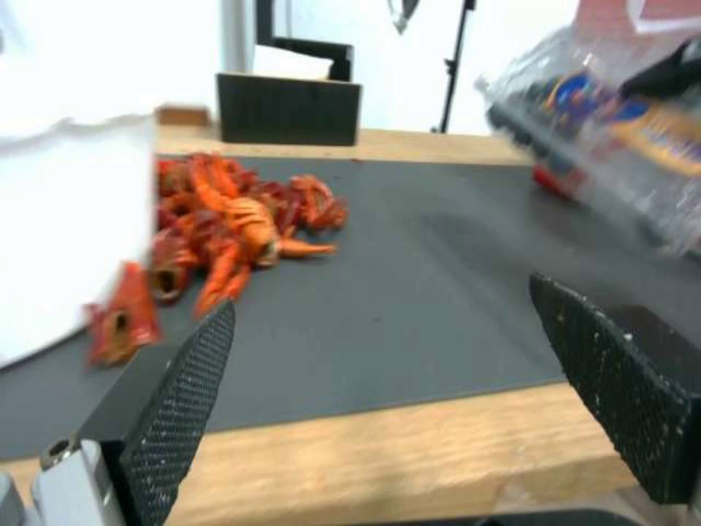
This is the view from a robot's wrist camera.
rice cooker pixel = no rice cooker visible
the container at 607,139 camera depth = 9 inches
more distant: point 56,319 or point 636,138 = point 636,138
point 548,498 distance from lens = 7 inches
